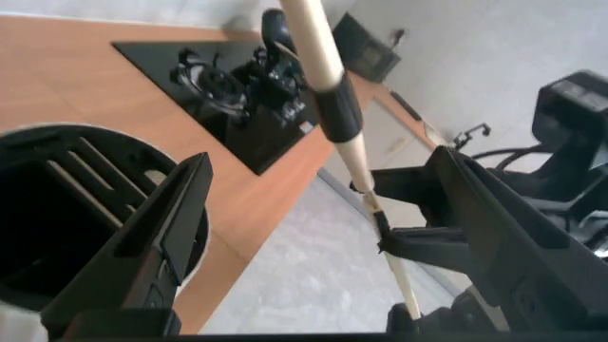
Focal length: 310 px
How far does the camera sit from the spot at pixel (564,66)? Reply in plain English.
1.89 metres or so.
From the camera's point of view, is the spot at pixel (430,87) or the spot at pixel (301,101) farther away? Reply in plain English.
Looks like the spot at pixel (430,87).
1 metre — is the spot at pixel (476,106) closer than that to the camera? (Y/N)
N
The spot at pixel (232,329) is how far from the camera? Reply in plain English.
Looks like 1.27 metres.
